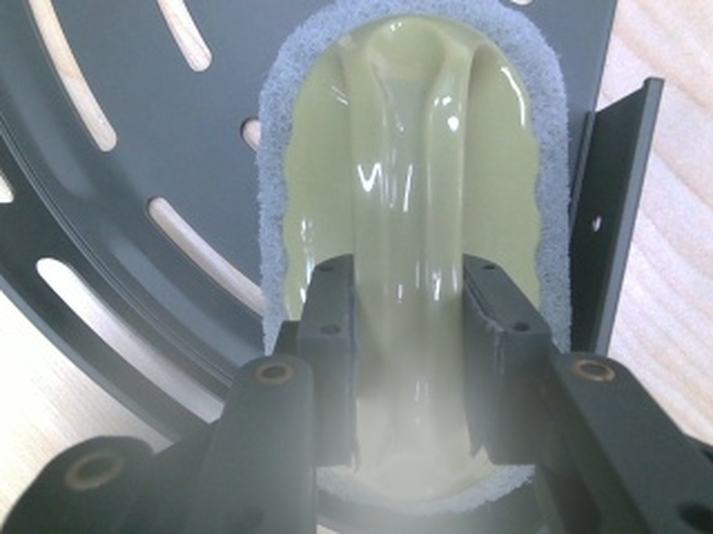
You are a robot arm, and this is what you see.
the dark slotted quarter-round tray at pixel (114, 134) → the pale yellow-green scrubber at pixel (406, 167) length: 113 mm
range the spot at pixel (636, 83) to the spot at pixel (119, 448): 157 mm
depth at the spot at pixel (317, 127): 104 mm
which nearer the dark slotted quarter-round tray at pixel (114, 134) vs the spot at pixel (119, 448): The spot at pixel (119, 448)
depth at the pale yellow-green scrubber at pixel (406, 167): 91 mm
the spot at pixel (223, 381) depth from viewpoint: 163 mm
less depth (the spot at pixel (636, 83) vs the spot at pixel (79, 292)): The spot at pixel (636, 83)
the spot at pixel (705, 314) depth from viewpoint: 147 mm
